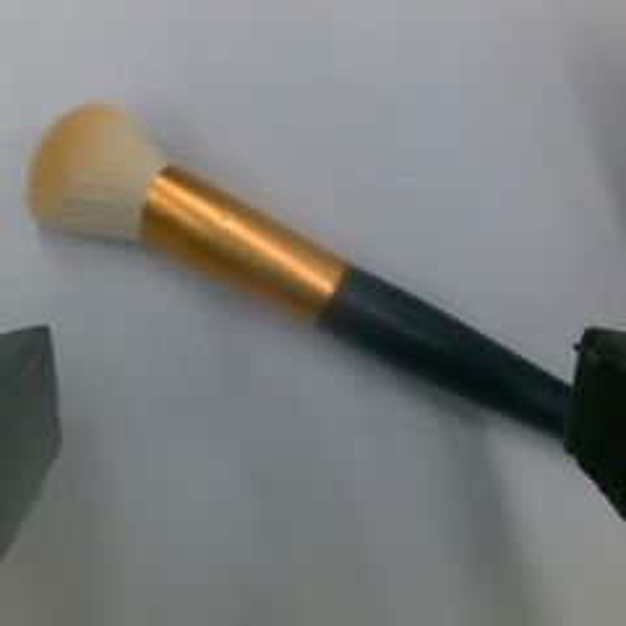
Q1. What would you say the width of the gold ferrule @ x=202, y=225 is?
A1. I'd put it at 1.7 cm.

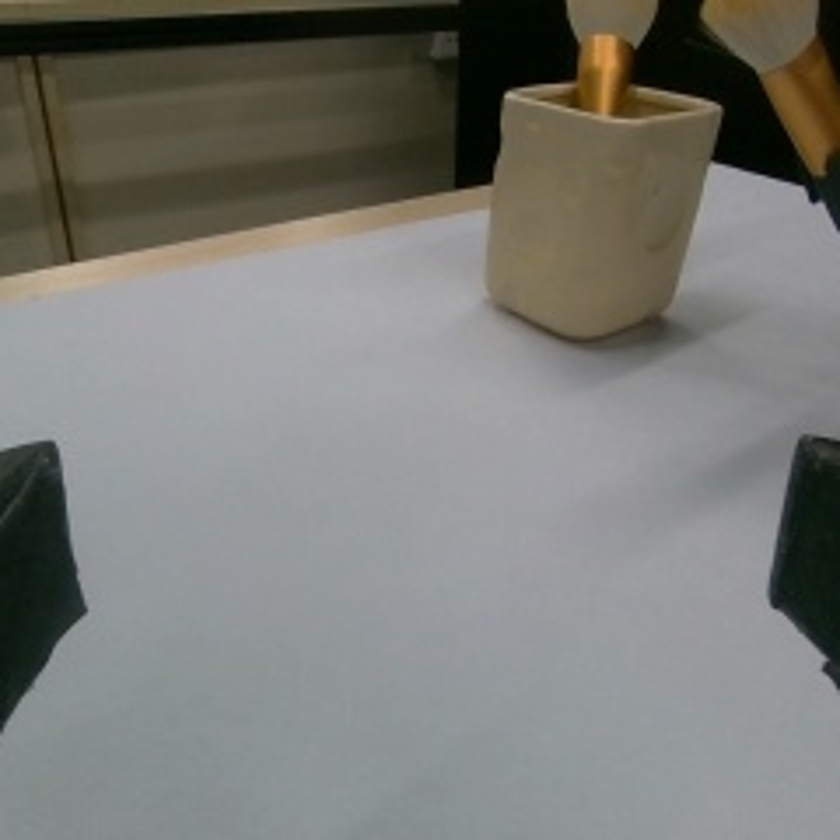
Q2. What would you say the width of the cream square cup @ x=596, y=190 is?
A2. I'd put it at 9.7 cm.

